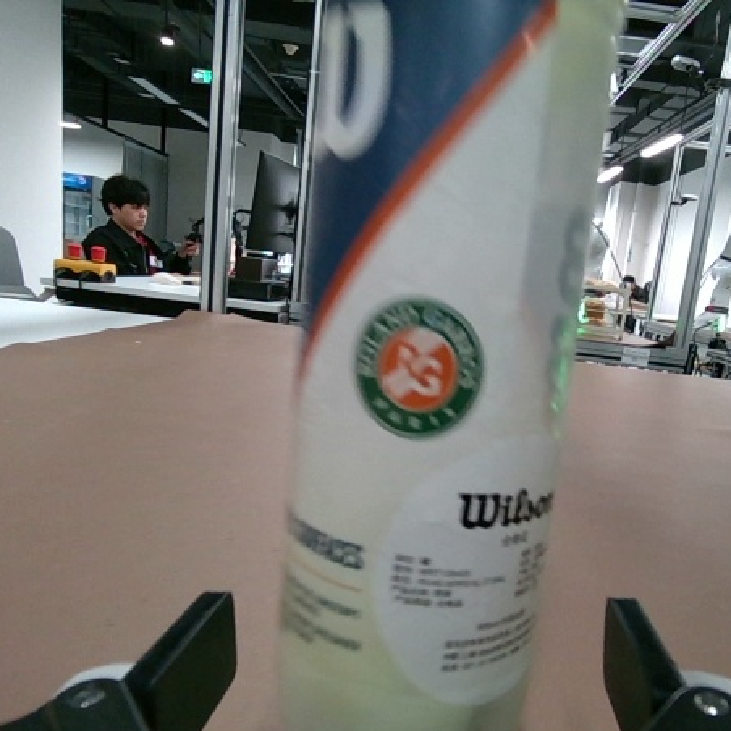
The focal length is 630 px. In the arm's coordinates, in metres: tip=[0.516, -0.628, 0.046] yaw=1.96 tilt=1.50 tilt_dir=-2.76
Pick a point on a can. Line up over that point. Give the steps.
Can: at (463, 109)
Spot straight below the gripper: below the image
Offset right in the image ≈ -0.003 m
Offset up in the image ≈ -0.017 m (measured parallel to the ground, though from here the point appears above the landing spot)
Image right, in the arm's axes = (cos(yaw), sin(yaw)) = (cos(1.96), sin(1.96)) = (-0.379, 0.925)
Image up, in the arm's axes = (-sin(yaw), cos(yaw)) = (-0.925, -0.379)
Move = offset right · image right + offset up · image up = -0.003 · (-0.379, 0.925) + (-0.017) · (-0.925, -0.379) = (0.017, 0.004) m
New position = tip + move = (0.516, -0.628) + (0.017, 0.004) = (0.533, -0.624) m
Distance to move = √(0.017² + 0.004²) = 0.017 m
Lined up to begin with (within 0.02 m)? 0.017 < 0.02, so yes
